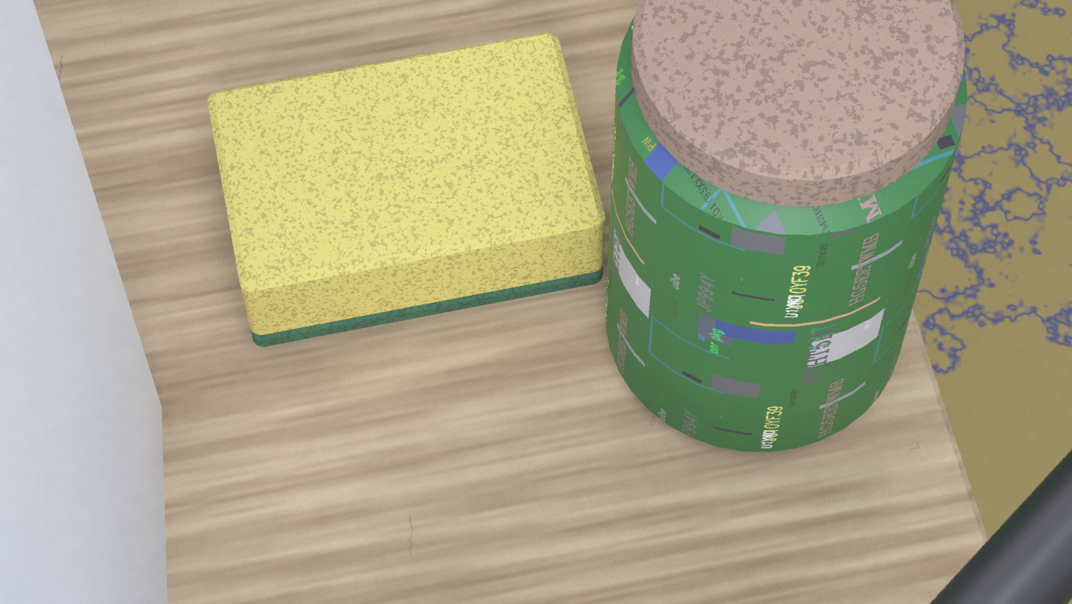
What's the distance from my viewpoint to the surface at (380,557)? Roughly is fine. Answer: 25 inches
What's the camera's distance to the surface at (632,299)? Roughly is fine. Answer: 24 inches
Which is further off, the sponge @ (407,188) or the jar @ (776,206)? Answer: the sponge
